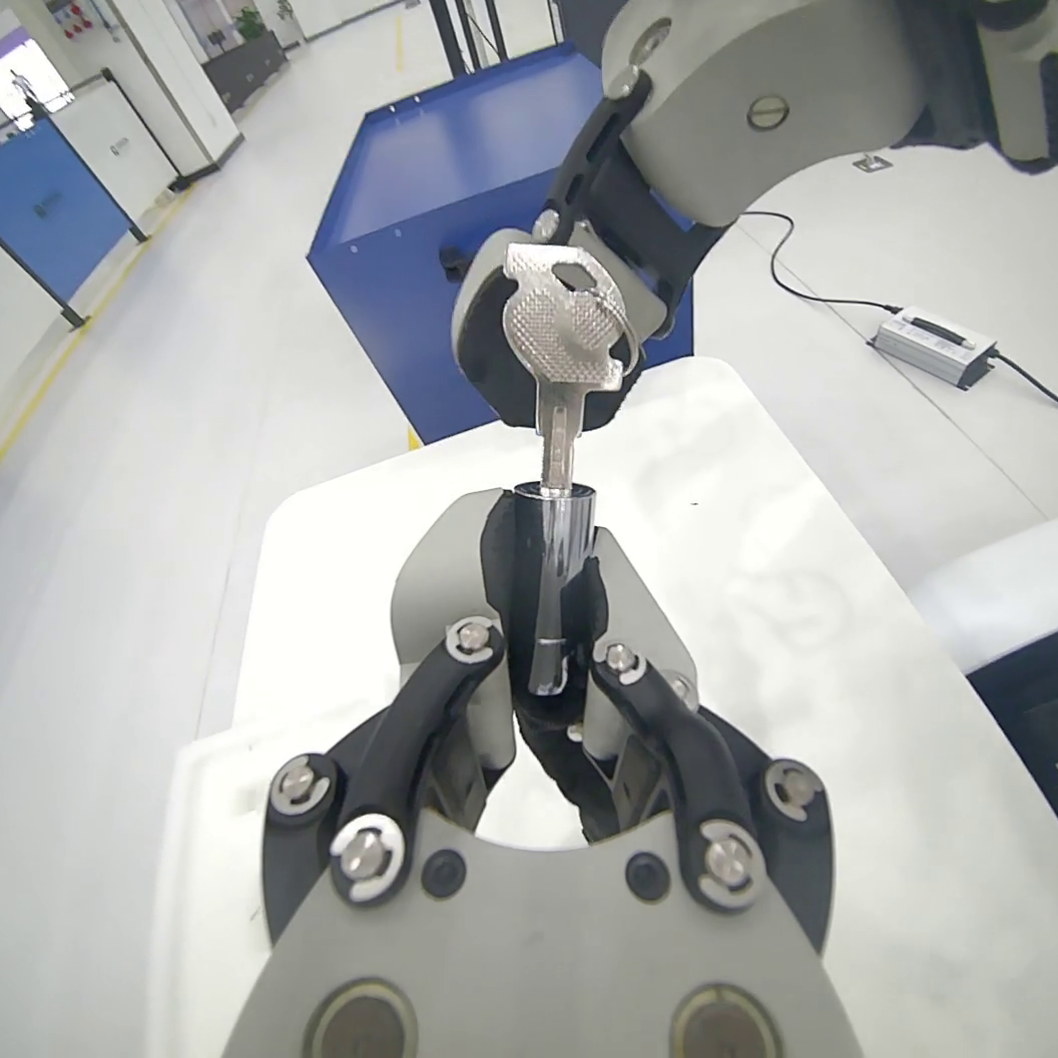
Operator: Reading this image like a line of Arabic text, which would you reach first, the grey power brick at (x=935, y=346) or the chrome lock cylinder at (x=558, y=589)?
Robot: The grey power brick
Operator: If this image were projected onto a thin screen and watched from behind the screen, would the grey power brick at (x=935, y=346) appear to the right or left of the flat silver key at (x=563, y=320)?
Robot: Left
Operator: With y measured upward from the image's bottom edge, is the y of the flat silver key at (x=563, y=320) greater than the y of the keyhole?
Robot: Yes
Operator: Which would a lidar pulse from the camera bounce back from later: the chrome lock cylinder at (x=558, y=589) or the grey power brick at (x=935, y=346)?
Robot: The grey power brick
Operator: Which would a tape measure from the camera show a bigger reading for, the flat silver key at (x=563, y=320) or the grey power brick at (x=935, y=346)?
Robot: The grey power brick
